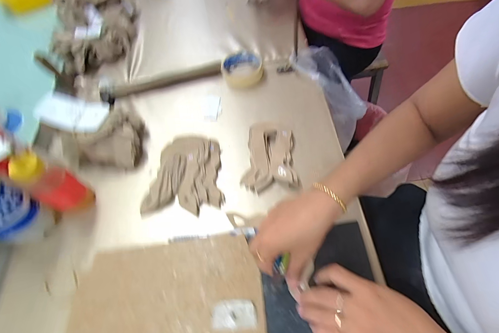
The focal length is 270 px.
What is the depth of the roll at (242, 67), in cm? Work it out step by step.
Edges: (220, 69), (263, 70)
True size ≈ 9.3 cm
Size in the image = √((263 − 220)² + (70 − 69)²) = 43 px
Distance = focal length × true size / size in the image = 270 × 9.3 / 43 = 58.4 cm
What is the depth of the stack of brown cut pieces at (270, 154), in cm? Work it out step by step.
Edges: (258, 122), (258, 194)
True size ≈ 12.4 cm
Size in the image = 194 − 122 = 72 px
Distance = focal length × true size / size in the image = 270 × 12.4 / 72 = 46.5 cm
